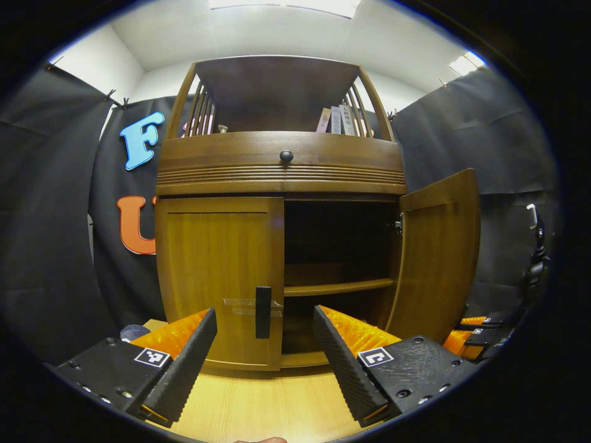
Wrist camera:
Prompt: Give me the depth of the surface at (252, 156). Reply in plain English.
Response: Approximately 35.2cm.

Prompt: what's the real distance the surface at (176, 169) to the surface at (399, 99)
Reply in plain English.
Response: Roughly 161.0cm in a straight line.

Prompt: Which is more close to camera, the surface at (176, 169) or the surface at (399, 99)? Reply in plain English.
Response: The surface at (176, 169) is nearer.

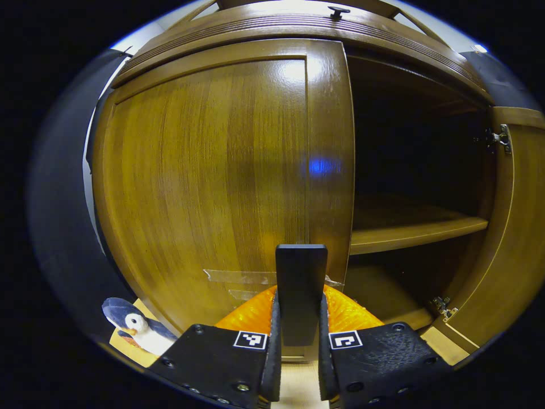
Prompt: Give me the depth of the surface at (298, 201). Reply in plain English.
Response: Approximately 12.0cm.

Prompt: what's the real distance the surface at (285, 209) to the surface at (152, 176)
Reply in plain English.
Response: Roughly 11.4cm in a straight line.

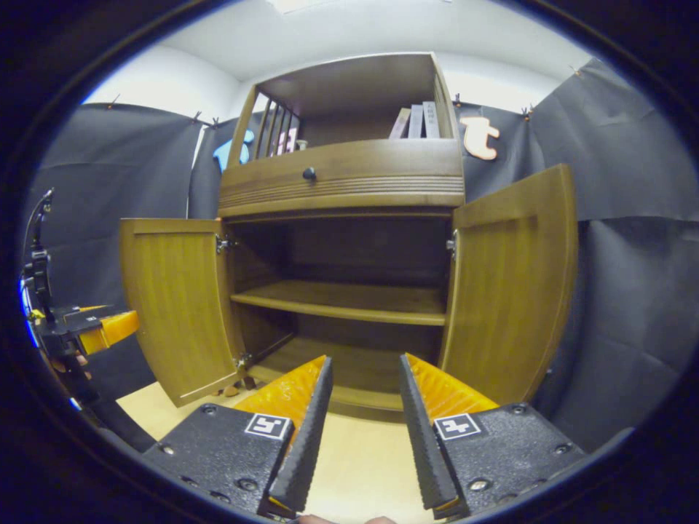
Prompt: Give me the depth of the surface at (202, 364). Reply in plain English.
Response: Approximately 43.9cm.

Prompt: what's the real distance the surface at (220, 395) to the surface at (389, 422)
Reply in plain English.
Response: Roughly 53.5cm in a straight line.

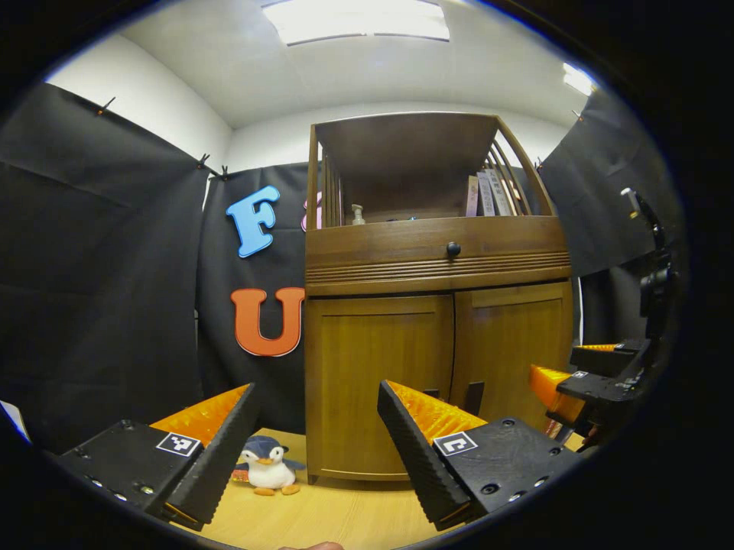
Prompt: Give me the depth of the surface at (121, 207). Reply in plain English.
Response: Approximately 47.0cm.

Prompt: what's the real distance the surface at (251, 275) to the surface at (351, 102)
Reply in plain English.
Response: Roughly 186.5cm in a straight line.

